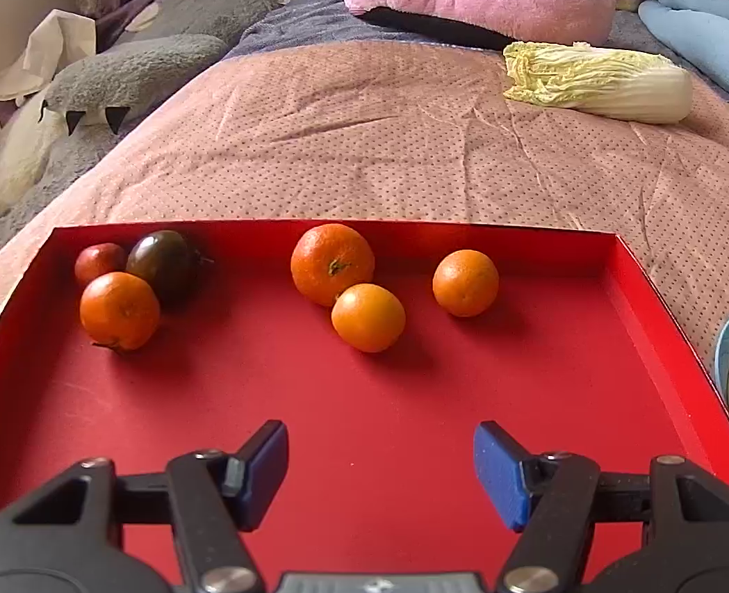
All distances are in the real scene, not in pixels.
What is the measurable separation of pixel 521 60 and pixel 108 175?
404 millimetres

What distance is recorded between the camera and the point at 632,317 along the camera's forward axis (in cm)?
26.3

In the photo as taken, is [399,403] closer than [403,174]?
Yes

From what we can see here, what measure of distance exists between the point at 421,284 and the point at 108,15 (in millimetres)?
1265

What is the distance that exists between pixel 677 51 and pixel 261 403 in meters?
0.938

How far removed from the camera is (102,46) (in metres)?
1.063

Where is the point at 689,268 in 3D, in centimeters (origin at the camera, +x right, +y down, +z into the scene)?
(22.7, -2.1, 31.0)

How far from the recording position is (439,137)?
0.406 meters

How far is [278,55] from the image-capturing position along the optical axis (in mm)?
524

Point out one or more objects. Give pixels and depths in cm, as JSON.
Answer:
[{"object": "small red fruit", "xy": [96, 261], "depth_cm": 24.2}, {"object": "grey plush", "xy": [123, 79], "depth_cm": 71.5}, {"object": "red tray", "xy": [302, 420], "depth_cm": 21.5}, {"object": "napa cabbage", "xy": [597, 82], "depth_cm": 44.9}]

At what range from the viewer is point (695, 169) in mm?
408

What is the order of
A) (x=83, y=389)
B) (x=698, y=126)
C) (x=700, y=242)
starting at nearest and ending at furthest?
1. (x=83, y=389)
2. (x=700, y=242)
3. (x=698, y=126)

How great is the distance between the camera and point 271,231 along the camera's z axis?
0.880 ft

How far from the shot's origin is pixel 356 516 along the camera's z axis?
0.185 metres

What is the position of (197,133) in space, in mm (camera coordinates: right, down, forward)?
(-137, -133, 394)

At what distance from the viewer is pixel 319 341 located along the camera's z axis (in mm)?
247

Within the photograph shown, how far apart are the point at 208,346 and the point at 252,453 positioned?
133mm

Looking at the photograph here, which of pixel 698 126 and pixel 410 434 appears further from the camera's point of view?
pixel 698 126
